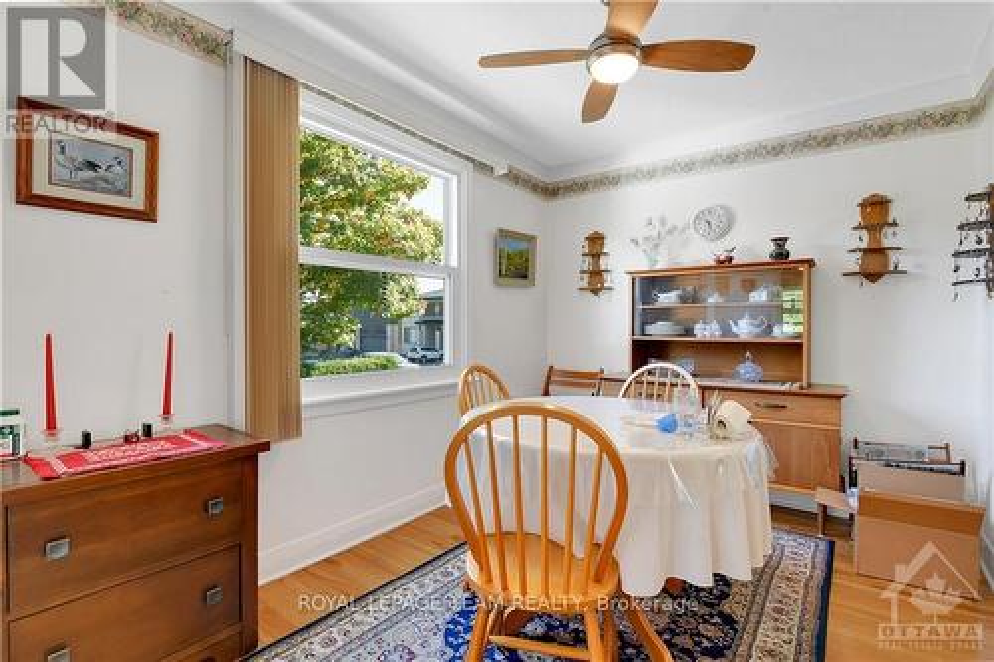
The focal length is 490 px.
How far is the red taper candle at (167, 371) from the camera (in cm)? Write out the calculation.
Edges: (167, 331), (166, 421)
Actual size ~ 34.1 cm
Apparent size = sqrt((167 - 166)**2 + (421 - 331)**2) = 90 px
Distance = focal length * actual size / apparent size = 490 * 34.1 / 90 = 185.7 cm
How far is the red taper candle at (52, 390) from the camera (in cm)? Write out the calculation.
Edges: (51, 334), (50, 435)
Actual size ~ 33.4 cm
Apparent size = sqrt((51 - 50)**2 + (435 - 334)**2) = 101 px
Distance = focal length * actual size / apparent size = 490 * 33.4 / 101 = 162.0 cm
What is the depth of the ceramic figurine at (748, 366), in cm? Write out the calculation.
Edges: (748, 351), (748, 382)
Actual size ~ 21.1 cm
Apparent size = 382 - 351 = 31 px
Distance = focal length * actual size / apparent size = 490 * 21.1 / 31 = 333.5 cm
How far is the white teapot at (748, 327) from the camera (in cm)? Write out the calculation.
Edges: (729, 325), (771, 325)
Actual size ~ 29.0 cm
Apparent size = 771 - 729 = 42 px
Distance = focal length * actual size / apparent size = 490 * 29.0 / 42 = 338.3 cm
